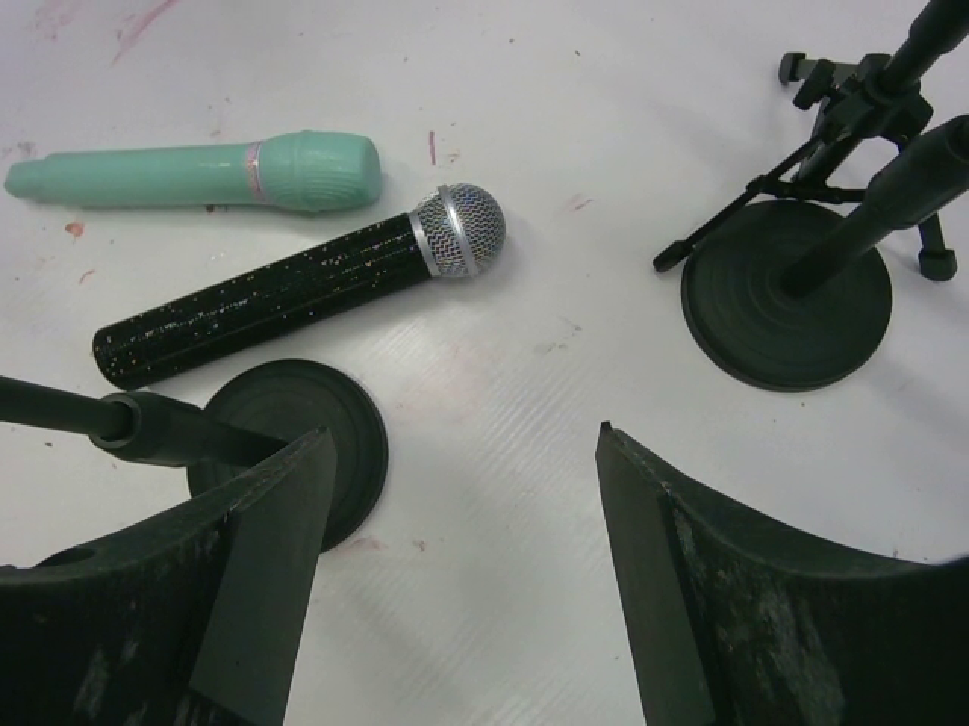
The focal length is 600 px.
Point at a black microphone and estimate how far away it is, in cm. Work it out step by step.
Position in the image: (451, 235)
Edge pixels: (95, 352), (502, 215)
Span in pixels = √((502 - 95)² + (352 - 215)²) = 429 px
Actual span ≈ 23.0 cm
Depth = focal length × actual span / span in pixels = 600 × 23.0 / 429 = 32.2 cm
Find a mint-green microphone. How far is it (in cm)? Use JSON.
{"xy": [308, 170], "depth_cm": 32.7}
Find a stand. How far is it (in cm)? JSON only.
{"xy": [785, 279], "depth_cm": 31.2}
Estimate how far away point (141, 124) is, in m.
0.39
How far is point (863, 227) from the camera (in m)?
0.24
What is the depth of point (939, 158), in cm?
19.3
